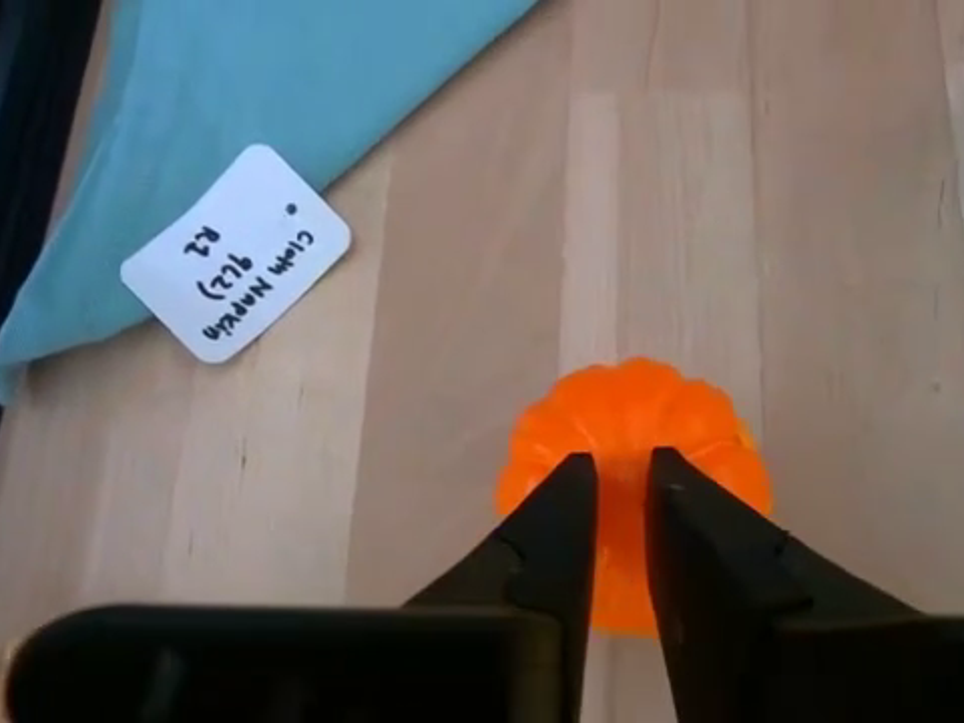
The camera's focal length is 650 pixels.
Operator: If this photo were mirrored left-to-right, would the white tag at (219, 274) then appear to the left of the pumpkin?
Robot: no
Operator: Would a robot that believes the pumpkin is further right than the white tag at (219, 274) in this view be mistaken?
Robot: no
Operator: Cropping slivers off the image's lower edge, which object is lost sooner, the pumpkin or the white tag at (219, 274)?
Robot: the pumpkin
